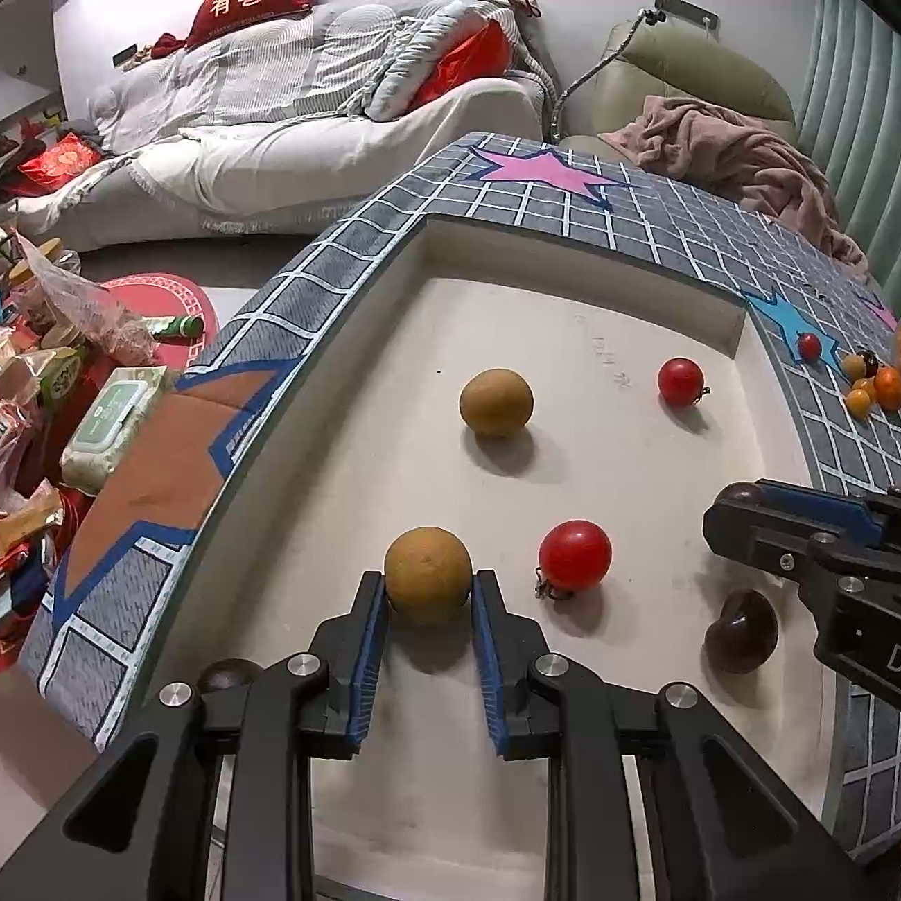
Prompt: Someone named the side of the tan round fruit at (427, 577) that the red tomato at (575, 556) is on and got it right. Which side did they name, left or right?
Response: Right.

Prompt: Seen from the reverse side of a transparent slide of this photo, which side of the tan round fruit at (427, 577) is the red tomato at (575, 556) on: right or left?
Response: Left.

